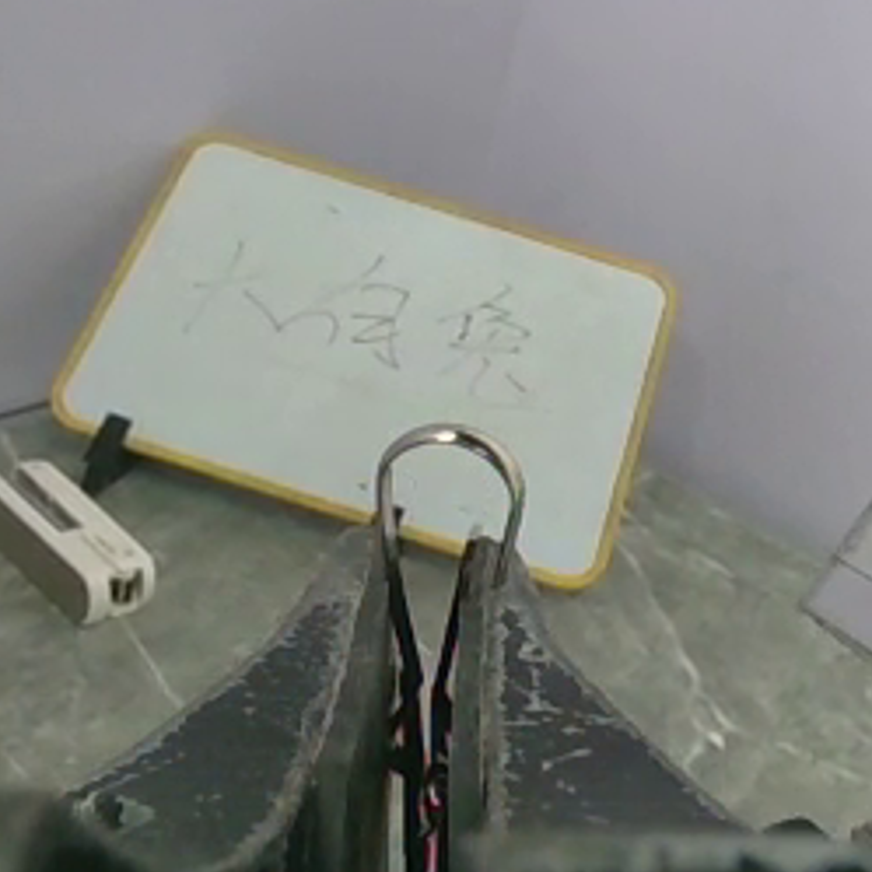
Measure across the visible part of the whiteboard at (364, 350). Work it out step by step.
Physical span ≈ 29.5 cm
Edges: (120, 273), (638, 438)
Span in the image = √((638 − 120)² + (438 − 273)²) = 544 px
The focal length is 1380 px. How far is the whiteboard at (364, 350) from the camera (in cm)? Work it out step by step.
Depth = focal length × physical span / span in the image = 1380 × 29.5 / 544 = 74.8 cm
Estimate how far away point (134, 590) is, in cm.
61.7
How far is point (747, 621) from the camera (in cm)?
74.3
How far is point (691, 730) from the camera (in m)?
0.647
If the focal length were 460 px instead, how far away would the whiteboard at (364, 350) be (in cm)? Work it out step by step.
Depth = focal length × physical span / span in the image = 460 × 29.5 / 544 = 24.9 cm
